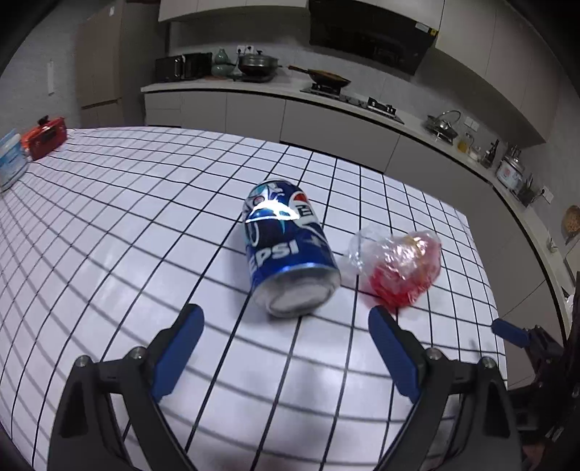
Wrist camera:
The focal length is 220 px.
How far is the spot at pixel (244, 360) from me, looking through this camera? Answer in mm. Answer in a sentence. The spot at pixel (244, 360) sits 143 mm from the camera.
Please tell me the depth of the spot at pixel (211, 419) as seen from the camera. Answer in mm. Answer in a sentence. The depth of the spot at pixel (211, 419) is 109 mm.
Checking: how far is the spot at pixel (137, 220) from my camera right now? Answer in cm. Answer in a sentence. The depth of the spot at pixel (137, 220) is 21 cm.
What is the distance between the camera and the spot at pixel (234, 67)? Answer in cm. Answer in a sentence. The camera sees the spot at pixel (234, 67) at a depth of 140 cm.
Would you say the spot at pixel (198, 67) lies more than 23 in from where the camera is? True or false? True.
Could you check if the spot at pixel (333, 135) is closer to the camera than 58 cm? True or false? False.
